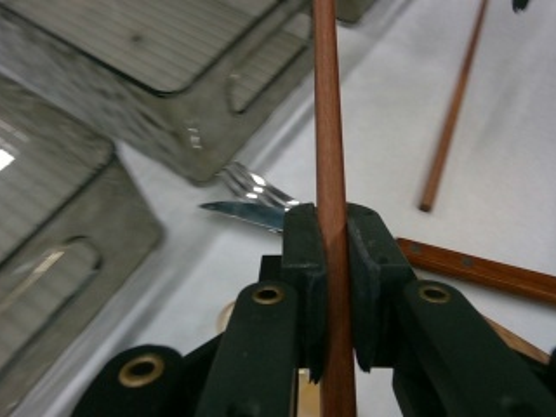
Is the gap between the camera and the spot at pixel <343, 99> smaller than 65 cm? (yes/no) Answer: Yes.
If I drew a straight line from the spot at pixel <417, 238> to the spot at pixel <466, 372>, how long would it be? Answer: 17.0 cm.
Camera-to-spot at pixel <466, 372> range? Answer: 4.9 cm.
